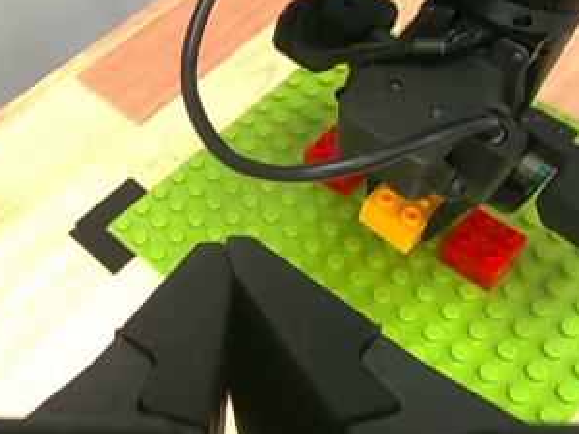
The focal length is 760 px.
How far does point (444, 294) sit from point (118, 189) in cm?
20.6

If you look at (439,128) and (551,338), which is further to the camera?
(551,338)

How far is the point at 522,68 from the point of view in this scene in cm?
32.2

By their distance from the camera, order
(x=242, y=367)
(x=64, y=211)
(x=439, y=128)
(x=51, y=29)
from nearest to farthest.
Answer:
(x=242, y=367) < (x=439, y=128) < (x=64, y=211) < (x=51, y=29)

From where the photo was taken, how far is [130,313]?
1.425ft

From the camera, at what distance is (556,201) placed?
340 millimetres

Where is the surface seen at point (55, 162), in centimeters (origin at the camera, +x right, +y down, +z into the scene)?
(-15.9, -3.6, 49.9)

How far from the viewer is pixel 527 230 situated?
460 millimetres

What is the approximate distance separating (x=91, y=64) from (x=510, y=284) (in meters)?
0.325

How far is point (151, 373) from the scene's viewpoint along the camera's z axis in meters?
0.066

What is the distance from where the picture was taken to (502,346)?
418 millimetres

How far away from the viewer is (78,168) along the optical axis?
495 millimetres

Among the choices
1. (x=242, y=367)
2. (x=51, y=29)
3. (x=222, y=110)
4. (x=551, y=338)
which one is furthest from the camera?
(x=51, y=29)

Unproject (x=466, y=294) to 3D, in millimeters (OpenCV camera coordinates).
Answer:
(92, 40, 436)

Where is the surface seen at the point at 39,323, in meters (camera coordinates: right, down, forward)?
(-0.144, 0.062, 0.429)

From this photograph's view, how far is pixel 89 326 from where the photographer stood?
1.407 feet

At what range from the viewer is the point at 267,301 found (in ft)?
0.278

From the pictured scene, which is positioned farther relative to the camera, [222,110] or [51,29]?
[51,29]

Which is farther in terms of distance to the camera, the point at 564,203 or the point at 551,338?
the point at 551,338

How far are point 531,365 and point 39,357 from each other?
25.6 centimetres

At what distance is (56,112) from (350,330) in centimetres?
48.7

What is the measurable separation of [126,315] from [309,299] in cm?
36.4

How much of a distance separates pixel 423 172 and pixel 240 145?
0.208 metres
